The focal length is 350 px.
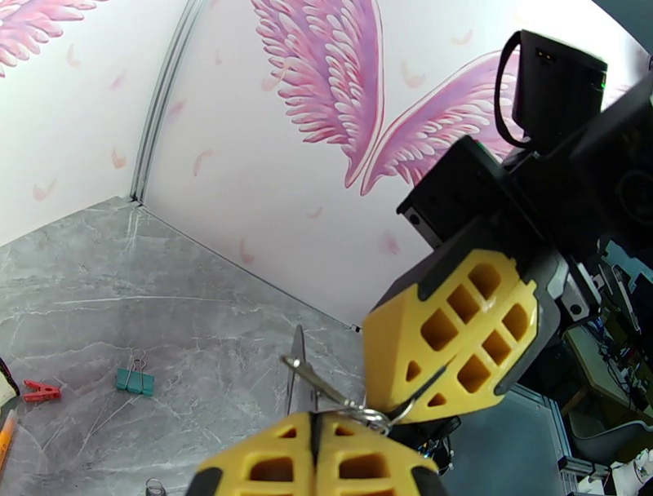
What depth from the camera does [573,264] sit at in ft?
0.39

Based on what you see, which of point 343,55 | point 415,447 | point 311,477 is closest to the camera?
point 311,477

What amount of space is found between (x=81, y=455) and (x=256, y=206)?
61.5 centimetres

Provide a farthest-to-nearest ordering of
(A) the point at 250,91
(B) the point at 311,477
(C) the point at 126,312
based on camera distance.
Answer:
1. (A) the point at 250,91
2. (C) the point at 126,312
3. (B) the point at 311,477

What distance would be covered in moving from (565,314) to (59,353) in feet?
1.75

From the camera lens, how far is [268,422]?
0.42 metres

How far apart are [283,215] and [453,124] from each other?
40.5 centimetres

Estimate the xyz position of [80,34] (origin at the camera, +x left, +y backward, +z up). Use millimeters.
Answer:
(441, -391, 406)

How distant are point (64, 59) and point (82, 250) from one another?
37.3 centimetres

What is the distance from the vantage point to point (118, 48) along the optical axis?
506 mm

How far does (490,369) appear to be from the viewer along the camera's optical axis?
0.10 metres

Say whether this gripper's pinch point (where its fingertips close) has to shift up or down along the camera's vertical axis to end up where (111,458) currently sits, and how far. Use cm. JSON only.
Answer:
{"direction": "down", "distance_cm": 18.2}

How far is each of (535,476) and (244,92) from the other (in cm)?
103.1

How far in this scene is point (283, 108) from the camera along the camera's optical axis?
666 mm

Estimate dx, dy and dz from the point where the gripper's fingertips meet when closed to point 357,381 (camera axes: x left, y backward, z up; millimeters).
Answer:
(-63, -474, -170)

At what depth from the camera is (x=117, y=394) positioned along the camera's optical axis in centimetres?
35.2

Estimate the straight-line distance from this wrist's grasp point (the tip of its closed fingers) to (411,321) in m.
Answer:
0.04

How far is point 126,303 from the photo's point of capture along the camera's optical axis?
489 millimetres

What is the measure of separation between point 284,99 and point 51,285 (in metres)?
0.58

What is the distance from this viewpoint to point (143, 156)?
2.515ft

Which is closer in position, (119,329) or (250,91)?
(119,329)

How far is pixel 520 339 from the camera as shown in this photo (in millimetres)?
101

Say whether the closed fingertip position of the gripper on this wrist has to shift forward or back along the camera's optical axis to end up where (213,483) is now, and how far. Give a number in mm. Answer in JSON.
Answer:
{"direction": "back", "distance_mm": 36}

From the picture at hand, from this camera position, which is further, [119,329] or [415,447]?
[119,329]

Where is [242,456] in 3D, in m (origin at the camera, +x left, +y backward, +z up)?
(0.017, -0.065, -0.045)

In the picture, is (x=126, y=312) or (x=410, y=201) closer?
(x=410, y=201)

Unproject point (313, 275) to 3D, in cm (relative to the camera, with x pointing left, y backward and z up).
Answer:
(1.3, -76.8, -4.4)
